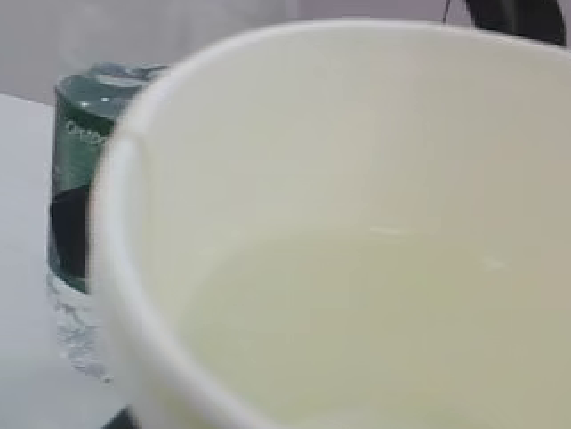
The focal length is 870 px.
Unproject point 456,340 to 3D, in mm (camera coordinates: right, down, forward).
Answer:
(25, 19, 128)

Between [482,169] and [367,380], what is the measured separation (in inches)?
1.58

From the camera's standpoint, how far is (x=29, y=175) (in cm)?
46.8

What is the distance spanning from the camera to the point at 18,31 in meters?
0.910

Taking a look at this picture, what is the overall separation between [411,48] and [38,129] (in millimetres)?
441

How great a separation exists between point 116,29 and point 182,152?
1.053 metres

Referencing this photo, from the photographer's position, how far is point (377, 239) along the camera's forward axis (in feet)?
0.398

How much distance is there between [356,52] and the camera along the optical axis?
107mm

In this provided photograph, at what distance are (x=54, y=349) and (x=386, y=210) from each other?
0.254 meters

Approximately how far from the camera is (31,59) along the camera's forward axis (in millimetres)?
944

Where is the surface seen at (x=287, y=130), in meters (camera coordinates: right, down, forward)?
(0.000, -0.010, 0.110)

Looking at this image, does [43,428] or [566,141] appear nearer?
[566,141]

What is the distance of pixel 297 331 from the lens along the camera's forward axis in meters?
0.128

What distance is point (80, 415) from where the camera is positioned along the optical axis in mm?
317

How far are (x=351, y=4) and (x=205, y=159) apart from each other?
1.951 m

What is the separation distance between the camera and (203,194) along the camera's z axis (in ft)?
0.347

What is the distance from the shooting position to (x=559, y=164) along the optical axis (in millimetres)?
108

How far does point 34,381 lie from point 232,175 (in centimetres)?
24.6

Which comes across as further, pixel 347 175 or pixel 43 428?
pixel 43 428

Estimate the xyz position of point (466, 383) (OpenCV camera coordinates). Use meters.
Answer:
(0.028, 0.026, 0.131)
